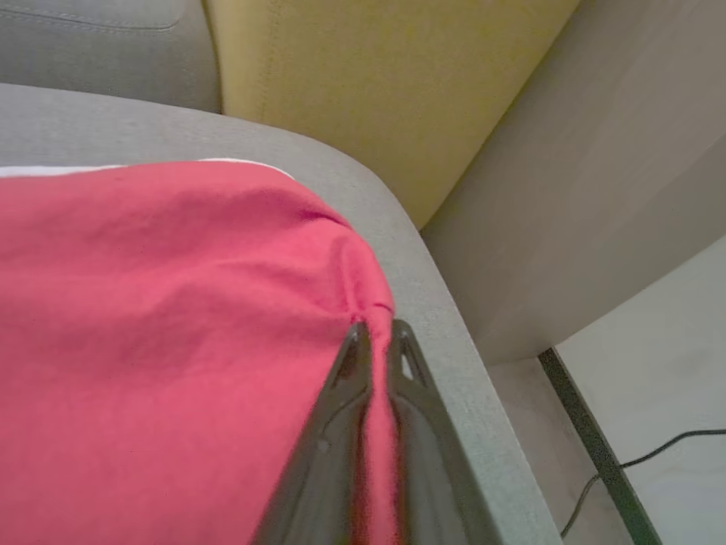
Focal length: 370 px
[request] Do you think the spot at (x=567, y=118) or the spot at (x=454, y=188) is closer to the camera? Answer in a sentence.
[reply] The spot at (x=567, y=118) is closest.
[request] Between the spot at (x=62, y=190) and the spot at (x=566, y=110), which is at greater depth? Answer in a sentence.
[reply] I think the spot at (x=566, y=110).
[request] How far off is the spot at (x=454, y=188) from the spot at (x=234, y=325)? I need it in millimetres. Answer in a sentence.
[reply] It's about 480mm.
[request] camera to the spot at (x=234, y=325) distance pls
I need it in millimetres. Tell me briefly.
[reply] Depth: 133mm.
[request] Depth reading at the spot at (x=576, y=219)? I need it in millimetres. Tell me briefly.
[reply] Around 408mm.
[request] Please tell me the depth of the spot at (x=718, y=367) as seen from the camera. I need it in millimetres. Answer in a sentence.
[reply] That's 461mm.
[request] Distance between the spot at (x=566, y=110) and the spot at (x=62, y=190) please
I need it in millimetres. Answer in a sentence.
[reply] I get 453mm.
[request] Kindly provide the distance between the spot at (x=718, y=367) and the spot at (x=567, y=118). I need it in millimetres. Tell me briefly.
[reply] Straight line: 389mm.
